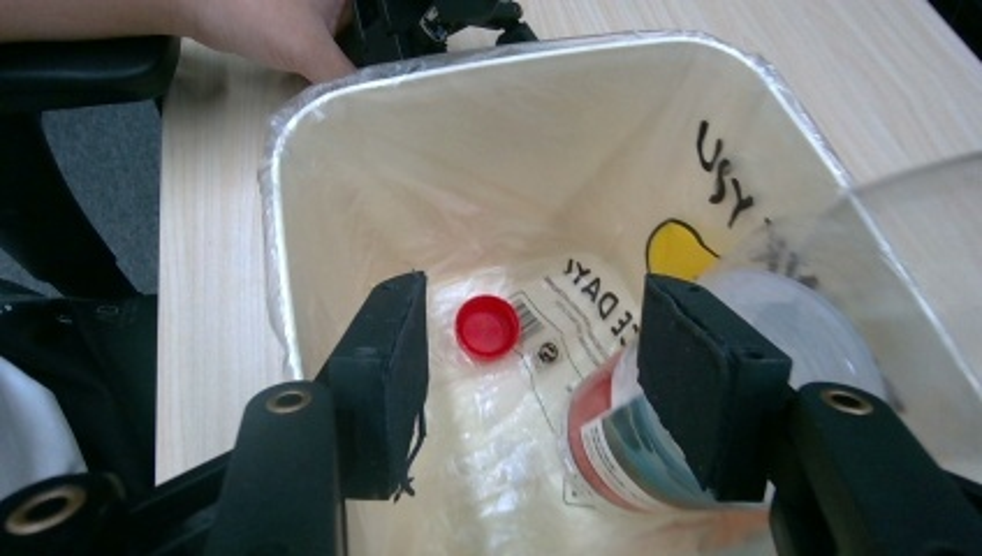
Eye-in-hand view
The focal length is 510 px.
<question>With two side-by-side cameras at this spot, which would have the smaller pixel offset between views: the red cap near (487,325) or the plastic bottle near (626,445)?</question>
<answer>The red cap</answer>
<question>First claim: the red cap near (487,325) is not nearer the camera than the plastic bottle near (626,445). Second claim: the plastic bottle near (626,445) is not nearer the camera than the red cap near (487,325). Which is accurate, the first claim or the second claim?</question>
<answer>The first claim</answer>
